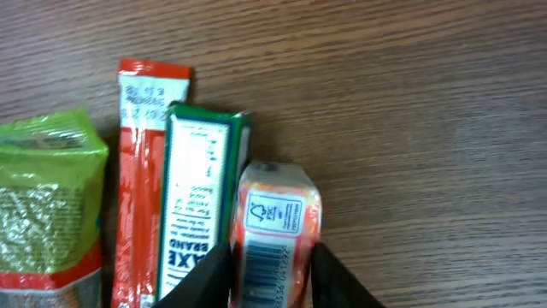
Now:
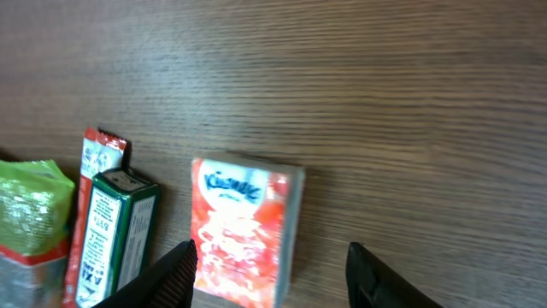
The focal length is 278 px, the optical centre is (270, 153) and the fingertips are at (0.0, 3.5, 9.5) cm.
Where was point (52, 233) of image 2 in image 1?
[84, 232]
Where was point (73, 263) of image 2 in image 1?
[122, 270]
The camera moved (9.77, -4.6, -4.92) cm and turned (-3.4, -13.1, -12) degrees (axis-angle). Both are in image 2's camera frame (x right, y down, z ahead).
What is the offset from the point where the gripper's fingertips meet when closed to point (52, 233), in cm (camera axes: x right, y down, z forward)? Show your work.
Match in image 1: (84, 232)
Lens distortion: small
Corrected for the turn = (84, 232) rotated by (3.4, 13.1, 12) degrees = (157, 177)
Disparity in x = 157 - 52 = 105 px
Pixels from centre = 157 - 270 = -113 px
Depth = (focal length * move right - pixels from centre * move ahead) / disparity = (278 * 9.77 - (-113) * (-4.92)) / 105 = (2716.06 - 555.96) / 105 = 2160.1 / 105 = 20.6 cm
Right of the camera: about -16.4 cm
Down from the camera: about 6.1 cm
Offset = (right, down, depth) - fingertips = (-16.4, 6.1, 20.6) - (0.0, 3.5, 9.5) = (-16.4, 2.6, 11.1) cm
Would the fingertips close on that exact spot? no
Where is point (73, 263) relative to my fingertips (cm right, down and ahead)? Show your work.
Match in image 1: (122, 270)
Lens distortion: small
Corrected for the turn = (122, 270) rotated by (3.4, 13.1, 12) degrees = (181, 218)
Disparity in x = 181 - 73 = 108 px
Pixels from centre = 181 - 270 = -89 px
Depth = (focal length * move right - pixels from centre * move ahead) / disparity = (278 * 9.77 - (-89) * (-4.92)) / 108 = (2716.06 - 437.88) / 108 = 2278.18 / 108 = 21.1 cm
Right of the camera: about -15.2 cm
Down from the camera: about 8.5 cm
Offset = (right, down, depth) - fingertips = (-15.2, 8.5, 21.1) - (0.0, 3.5, 9.5) = (-15.2, 5.0, 11.6) cm
Would the fingertips close on that exact spot? no
